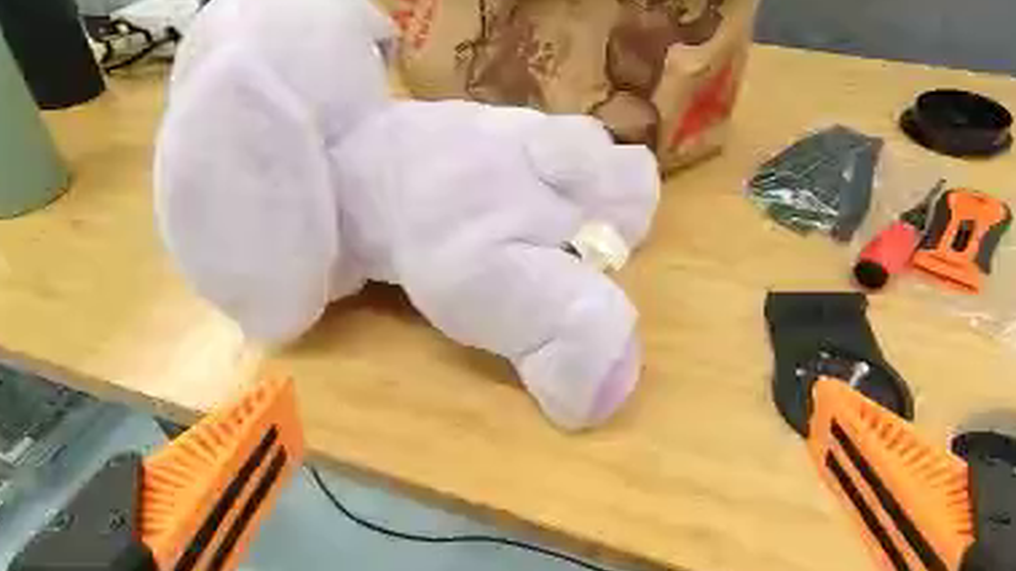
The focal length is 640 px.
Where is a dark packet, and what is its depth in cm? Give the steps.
Position in the image: (818, 183)
Edges: (760, 168), (874, 189)
Size in pixels = sqrt((874 - 760)**2 + (189 - 168)**2) = 116 px
Real size ~ 8.7 cm
Distance = focal length * real size / size in pixels = 640 * 8.7 / 116 = 48.0 cm
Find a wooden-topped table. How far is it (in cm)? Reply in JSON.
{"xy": [711, 373], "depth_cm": 37.6}
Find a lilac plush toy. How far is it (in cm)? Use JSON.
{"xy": [430, 188], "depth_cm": 32.9}
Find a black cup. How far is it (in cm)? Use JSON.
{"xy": [20, 6], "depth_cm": 53.3}
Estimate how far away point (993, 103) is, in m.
0.57
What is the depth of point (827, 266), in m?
0.44
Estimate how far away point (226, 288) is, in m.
0.34
